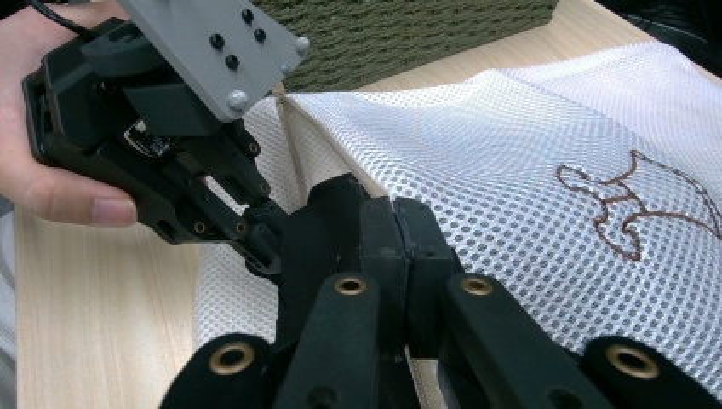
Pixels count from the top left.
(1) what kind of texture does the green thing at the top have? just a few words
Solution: a chunky woven texture
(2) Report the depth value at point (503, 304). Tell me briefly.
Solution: The camera is 6.6 cm from point (503, 304).
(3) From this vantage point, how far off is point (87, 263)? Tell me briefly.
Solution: About 24.5 cm.
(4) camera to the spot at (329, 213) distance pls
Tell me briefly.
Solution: Roughly 16.4 cm.
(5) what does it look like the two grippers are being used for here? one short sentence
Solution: they seem to be putting something black into a white mesh bag.
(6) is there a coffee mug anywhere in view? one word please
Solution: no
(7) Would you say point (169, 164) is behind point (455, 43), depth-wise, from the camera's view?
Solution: no
